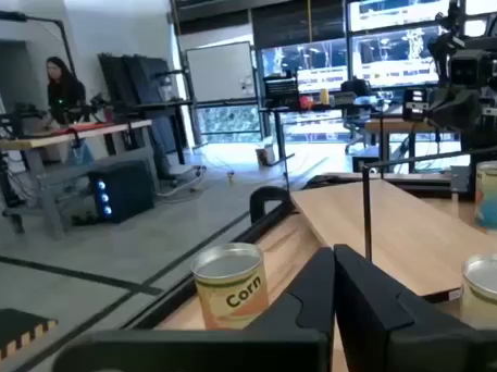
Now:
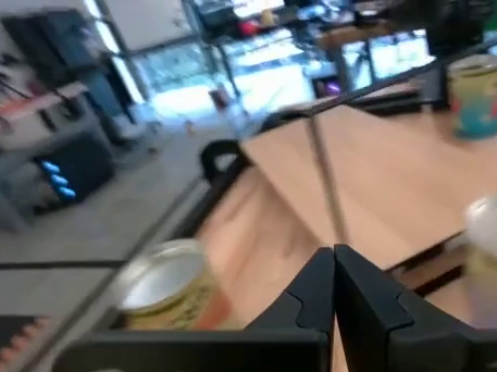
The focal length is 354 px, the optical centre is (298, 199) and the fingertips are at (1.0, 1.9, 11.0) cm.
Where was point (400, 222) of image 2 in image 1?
[418, 273]
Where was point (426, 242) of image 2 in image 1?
[436, 288]
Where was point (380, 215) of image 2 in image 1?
[402, 265]
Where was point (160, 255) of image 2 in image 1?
[230, 251]
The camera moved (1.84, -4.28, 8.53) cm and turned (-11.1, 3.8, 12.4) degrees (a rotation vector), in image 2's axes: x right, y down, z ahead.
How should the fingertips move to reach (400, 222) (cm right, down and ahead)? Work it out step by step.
Match in image 1: (418, 273)
Lens distortion: small
With the camera's turn undone = (418, 273) rotated by (11.1, -3.8, -12.4) degrees = (396, 179)
Disparity in y = 179 - 222 = -43 px
Pixels from centre = 179 - 199 = -20 px
Depth = (focal length * move down - pixels from centre * move ahead) / disparity = (354 * (-4.28) - (-20) * 8.53) / (-43) = (-1515.12 - (-170.6)) / (-43) = -1344.52 / (-43) = 31.3 cm
Right of the camera = (x - centre x) * depth / focal length = (400 - 298) * 31.3 / 354 = 9.0 cm
Down from the camera = (y - centre y) * depth / focal length = (222 - 199) * 31.3 / 354 = 2.0 cm
Offset = (right, down, depth) - fingertips = (9.0, 2.0, 31.3) - (1.0, 1.9, 11.0) = (8.0, 0.1, 20.3) cm
If I closed now, would that point be between the fingertips? no
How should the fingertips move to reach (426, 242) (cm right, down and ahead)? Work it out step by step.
Match in image 1: (436, 288)
Lens distortion: small
With the camera's turn undone = (436, 288) rotated by (11.1, -3.8, -12.4) degrees = (415, 189)
Disparity in y = 189 - 242 = -53 px
Pixels from centre = 189 - 199 = -10 px
Depth = (focal length * move down - pixels from centre * move ahead) / disparity = (354 * (-4.28) - (-10) * 8.53) / (-53) = (-1515.12 - (-85.3)) / (-53) = -1429.82 / (-53) = 27.0 cm
Right of the camera = (x - centre x) * depth / focal length = (426 - 298) * 27.0 / 354 = 9.8 cm
Down from the camera = (y - centre y) * depth / focal length = (242 - 199) * 27.0 / 354 = 3.3 cm
Offset = (right, down, depth) - fingertips = (9.8, 3.3, 27.0) - (1.0, 1.9, 11.0) = (8.8, 1.4, 16.0) cm
If I closed now, would that point be between the fingertips? no
